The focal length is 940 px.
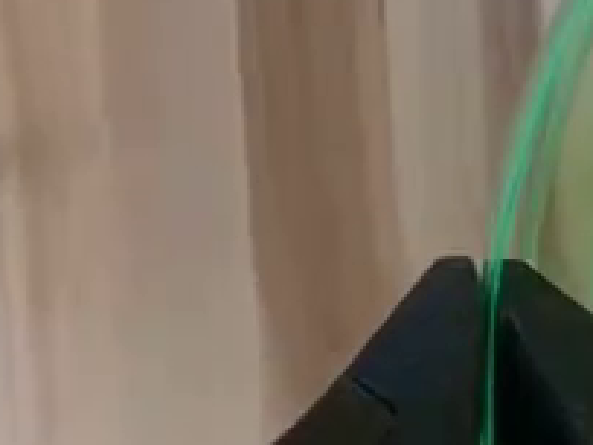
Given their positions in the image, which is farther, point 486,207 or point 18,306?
point 18,306

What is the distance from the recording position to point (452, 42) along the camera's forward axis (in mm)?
267

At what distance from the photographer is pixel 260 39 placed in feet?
0.926

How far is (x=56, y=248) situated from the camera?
0.977 feet

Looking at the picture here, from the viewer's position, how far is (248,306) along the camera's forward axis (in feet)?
0.922

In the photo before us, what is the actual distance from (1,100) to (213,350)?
10.4 cm

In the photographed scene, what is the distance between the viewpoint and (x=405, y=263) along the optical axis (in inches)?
10.59

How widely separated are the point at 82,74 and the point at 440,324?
23.4 cm

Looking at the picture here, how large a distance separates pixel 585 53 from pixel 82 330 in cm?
16.9

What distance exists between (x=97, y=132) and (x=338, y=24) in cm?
8.1

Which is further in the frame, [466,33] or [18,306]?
[18,306]

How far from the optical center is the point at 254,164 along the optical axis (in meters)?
0.282

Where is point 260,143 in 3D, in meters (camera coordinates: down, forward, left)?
(-0.024, 0.281, 0.010)

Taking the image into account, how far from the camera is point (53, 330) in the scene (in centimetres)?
29.7

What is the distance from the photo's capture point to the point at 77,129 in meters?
0.297

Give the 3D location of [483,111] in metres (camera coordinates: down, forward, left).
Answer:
(-0.032, 0.264, -0.054)

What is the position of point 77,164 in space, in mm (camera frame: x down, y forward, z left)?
(-18, 297, 66)

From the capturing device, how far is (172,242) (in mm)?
288
